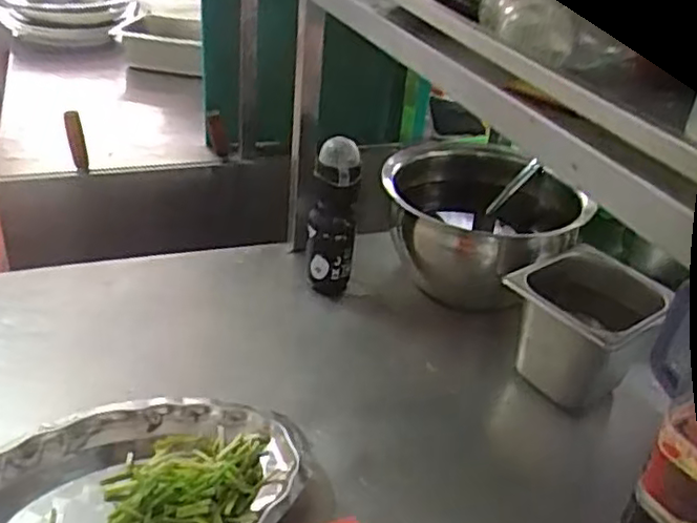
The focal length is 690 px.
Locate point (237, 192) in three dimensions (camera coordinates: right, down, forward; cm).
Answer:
(-22.4, -13.9, 140.5)

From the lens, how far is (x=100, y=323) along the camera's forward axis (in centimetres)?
94.6

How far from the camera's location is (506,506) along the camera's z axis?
0.72 m

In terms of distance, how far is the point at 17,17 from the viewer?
2017 millimetres

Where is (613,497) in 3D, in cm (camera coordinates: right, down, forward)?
(26.8, 23.9, 70.2)

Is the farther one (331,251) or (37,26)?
(37,26)

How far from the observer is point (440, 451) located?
2.513 feet

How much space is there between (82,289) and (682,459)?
78.2 centimetres

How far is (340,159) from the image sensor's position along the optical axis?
0.97 metres

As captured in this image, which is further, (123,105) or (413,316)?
(123,105)

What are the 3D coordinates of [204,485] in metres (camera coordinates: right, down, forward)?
(-0.143, 0.223, 0.689)

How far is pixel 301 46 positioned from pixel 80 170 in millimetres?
575

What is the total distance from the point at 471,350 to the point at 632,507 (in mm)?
467

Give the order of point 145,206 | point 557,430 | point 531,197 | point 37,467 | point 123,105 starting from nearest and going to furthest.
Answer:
1. point 37,467
2. point 557,430
3. point 531,197
4. point 145,206
5. point 123,105

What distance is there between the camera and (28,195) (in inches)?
56.45

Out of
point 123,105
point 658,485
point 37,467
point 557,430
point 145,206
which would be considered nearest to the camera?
point 658,485

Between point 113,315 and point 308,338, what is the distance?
0.890ft

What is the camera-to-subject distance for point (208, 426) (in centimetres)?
76.1

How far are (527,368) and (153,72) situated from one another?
4.669ft

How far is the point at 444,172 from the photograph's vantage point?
1.17 meters

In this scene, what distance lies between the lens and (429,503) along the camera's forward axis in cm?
72.5

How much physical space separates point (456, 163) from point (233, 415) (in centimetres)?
60.4
